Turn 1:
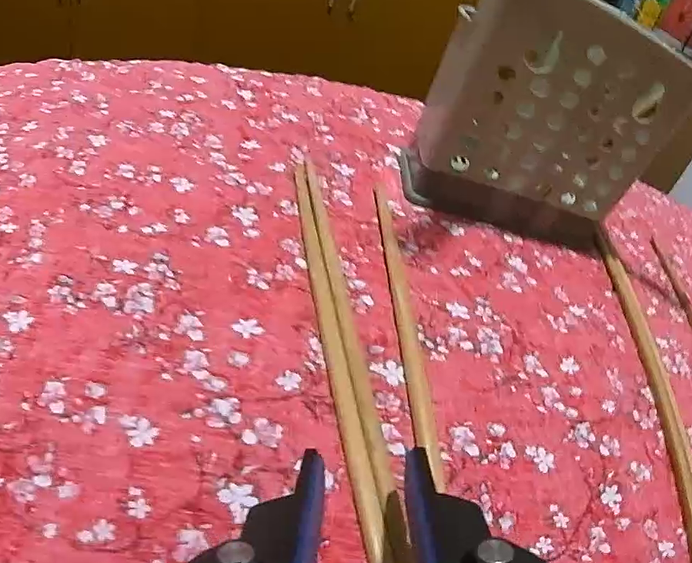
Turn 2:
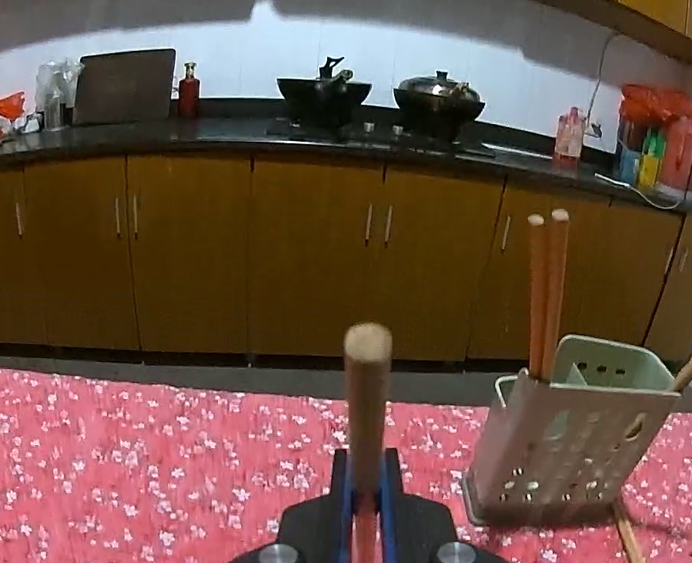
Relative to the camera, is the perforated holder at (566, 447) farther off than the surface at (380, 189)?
No.
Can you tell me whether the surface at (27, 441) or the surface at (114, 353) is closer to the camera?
The surface at (27, 441) is nearer.
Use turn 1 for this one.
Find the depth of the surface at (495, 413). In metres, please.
Looks like 0.170 metres.
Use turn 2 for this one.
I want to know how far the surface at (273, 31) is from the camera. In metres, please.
The camera is 1.630 metres from the surface at (273, 31).
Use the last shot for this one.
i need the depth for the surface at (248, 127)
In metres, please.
Maybe 1.473 metres.
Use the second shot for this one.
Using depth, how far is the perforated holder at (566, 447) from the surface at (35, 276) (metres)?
I get 1.598 metres.
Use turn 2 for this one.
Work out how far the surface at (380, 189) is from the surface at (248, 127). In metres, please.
Close to 0.497 metres.
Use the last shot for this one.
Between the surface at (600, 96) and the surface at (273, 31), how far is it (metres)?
roughly 1.414 metres
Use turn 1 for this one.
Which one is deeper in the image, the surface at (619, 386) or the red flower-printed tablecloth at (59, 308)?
Farther: the surface at (619, 386)
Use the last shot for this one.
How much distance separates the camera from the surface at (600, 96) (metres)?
I'd estimate 1.800 metres.
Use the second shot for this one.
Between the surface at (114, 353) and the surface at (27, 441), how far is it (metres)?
It comes to 1.316 metres.
